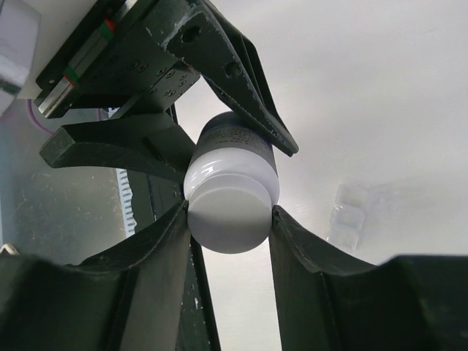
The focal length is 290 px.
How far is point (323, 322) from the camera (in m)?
0.062
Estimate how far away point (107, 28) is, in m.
0.107
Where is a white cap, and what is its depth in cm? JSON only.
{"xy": [229, 206], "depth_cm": 12.6}
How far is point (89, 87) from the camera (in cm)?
11.9
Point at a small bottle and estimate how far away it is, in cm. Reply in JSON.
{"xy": [231, 183], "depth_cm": 12.5}
